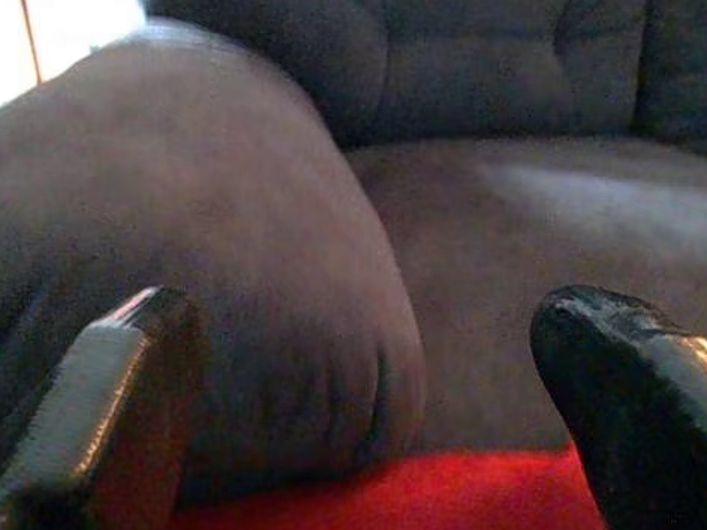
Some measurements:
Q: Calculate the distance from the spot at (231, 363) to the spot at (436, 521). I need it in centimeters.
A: 11.4
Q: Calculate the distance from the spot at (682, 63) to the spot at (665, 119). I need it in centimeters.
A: 7.6
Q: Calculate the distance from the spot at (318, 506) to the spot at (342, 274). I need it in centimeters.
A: 10.6
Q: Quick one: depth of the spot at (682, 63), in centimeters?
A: 84.9
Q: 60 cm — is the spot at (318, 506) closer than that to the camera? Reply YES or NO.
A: YES.
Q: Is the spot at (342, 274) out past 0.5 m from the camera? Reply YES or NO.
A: NO.
